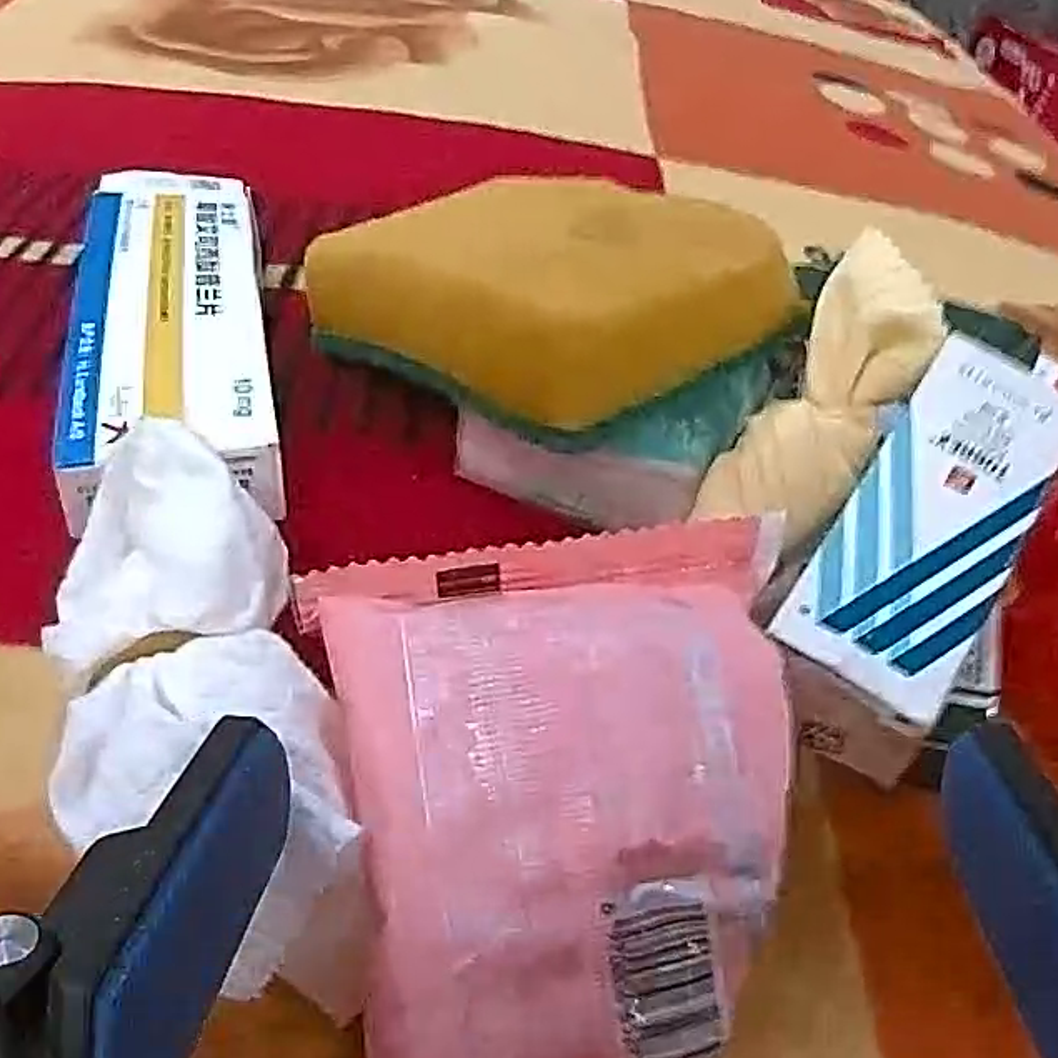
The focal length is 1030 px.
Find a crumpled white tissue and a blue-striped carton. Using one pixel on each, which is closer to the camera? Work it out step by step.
Crumpled white tissue: at (177, 658), depth ≈ 12.2 cm
Blue-striped carton: at (938, 529), depth ≈ 15.4 cm
Compare the depths: 12.2 < 15.4
Closer: crumpled white tissue
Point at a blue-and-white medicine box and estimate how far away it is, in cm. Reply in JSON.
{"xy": [172, 344], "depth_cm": 19.4}
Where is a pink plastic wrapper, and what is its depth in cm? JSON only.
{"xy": [560, 862], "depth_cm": 12.3}
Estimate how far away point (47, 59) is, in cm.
34.7
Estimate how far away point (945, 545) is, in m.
0.152
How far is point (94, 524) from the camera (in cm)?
13.7
